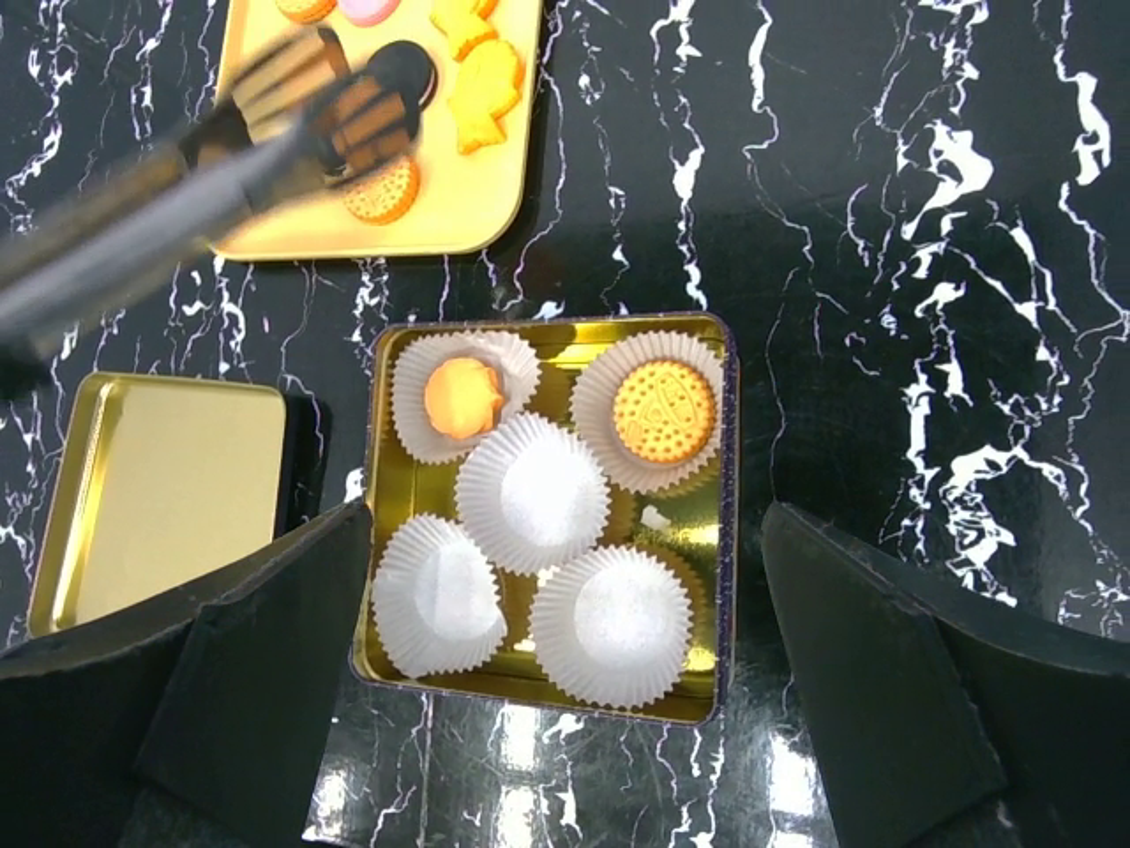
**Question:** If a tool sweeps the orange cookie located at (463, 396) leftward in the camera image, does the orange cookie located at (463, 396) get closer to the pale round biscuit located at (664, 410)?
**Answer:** No.

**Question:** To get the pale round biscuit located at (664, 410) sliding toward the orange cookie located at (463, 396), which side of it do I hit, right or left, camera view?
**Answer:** Right.

